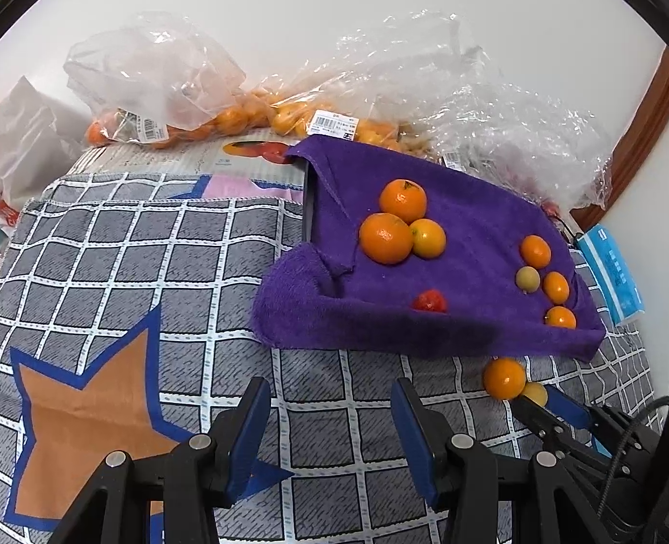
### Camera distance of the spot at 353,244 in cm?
23.1 centimeters

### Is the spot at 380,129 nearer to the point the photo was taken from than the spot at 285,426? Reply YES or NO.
NO

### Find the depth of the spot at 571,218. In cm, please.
50.3 centimeters

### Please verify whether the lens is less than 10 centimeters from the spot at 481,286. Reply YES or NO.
NO

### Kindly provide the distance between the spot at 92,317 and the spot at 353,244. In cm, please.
19.8 centimeters

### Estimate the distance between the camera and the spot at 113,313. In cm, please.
15.2 centimeters

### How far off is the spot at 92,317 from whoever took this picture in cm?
14.6 centimeters

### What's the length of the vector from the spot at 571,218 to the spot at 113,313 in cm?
77.2 centimeters

